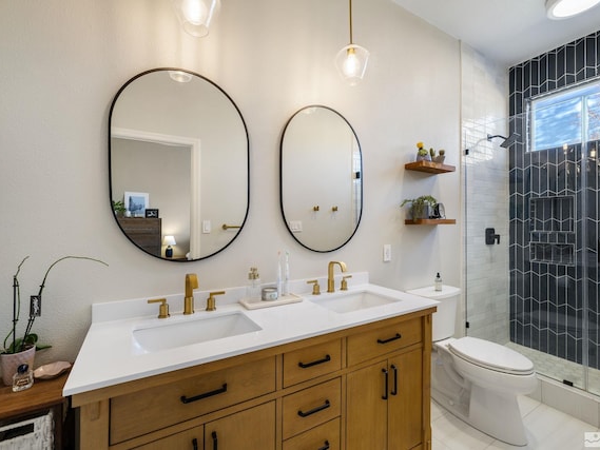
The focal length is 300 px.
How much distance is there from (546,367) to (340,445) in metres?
2.09

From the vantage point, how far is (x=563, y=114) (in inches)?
94.4

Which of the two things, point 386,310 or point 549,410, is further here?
point 549,410

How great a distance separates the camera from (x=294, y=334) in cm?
112

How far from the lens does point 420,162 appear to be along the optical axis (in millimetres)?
2129

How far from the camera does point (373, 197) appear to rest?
2.10m

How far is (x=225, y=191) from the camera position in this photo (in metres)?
1.57

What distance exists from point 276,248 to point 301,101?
0.89 meters

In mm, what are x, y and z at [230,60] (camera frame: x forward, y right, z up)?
(1599, -363, 864)

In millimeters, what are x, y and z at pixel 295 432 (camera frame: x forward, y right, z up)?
(1128, -14, -776)

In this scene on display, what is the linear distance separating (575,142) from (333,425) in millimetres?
2760

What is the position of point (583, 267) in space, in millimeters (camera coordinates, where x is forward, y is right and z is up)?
(2256, 2200, -326)

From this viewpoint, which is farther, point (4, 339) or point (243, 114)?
point (243, 114)

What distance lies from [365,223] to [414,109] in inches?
40.6

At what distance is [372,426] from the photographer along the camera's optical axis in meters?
1.33

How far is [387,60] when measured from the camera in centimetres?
217

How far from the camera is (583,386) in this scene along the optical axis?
6.61 feet

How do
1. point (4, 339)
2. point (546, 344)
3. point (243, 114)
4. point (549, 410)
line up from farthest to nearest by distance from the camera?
point (546, 344) → point (549, 410) → point (243, 114) → point (4, 339)

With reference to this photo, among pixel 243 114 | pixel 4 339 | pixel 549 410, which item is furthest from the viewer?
pixel 549 410

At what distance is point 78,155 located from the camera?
1.29 meters

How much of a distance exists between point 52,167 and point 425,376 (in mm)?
1941

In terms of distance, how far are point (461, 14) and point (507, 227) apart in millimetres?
1888
